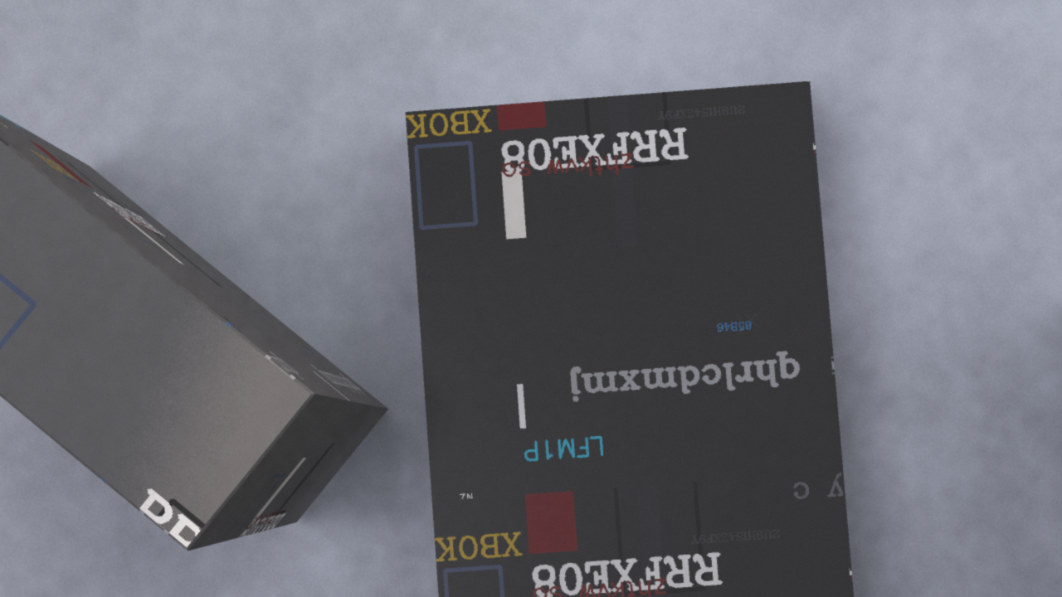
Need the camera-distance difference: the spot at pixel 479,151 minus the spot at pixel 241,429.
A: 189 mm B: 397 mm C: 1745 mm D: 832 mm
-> A
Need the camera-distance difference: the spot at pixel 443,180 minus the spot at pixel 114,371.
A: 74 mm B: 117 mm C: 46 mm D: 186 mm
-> D
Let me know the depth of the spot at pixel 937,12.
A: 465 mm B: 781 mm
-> B
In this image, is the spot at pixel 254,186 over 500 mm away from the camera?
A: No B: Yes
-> B
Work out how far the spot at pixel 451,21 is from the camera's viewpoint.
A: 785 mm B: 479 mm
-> A
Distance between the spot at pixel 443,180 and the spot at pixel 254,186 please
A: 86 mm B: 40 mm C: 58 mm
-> A
